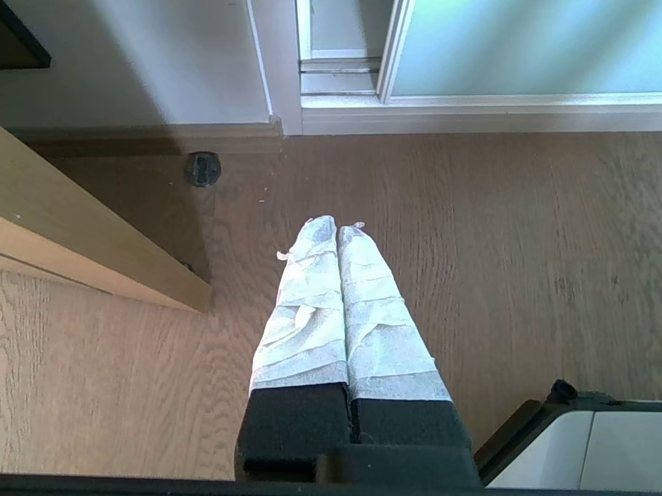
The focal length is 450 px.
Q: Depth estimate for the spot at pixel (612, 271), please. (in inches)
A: 28.9 in.
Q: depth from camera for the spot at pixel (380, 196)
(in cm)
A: 75.3 cm.
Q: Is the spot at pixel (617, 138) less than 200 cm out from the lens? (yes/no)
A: Yes.
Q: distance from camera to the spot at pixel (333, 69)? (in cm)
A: 73.1 cm.
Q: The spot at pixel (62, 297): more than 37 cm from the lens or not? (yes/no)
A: Yes.
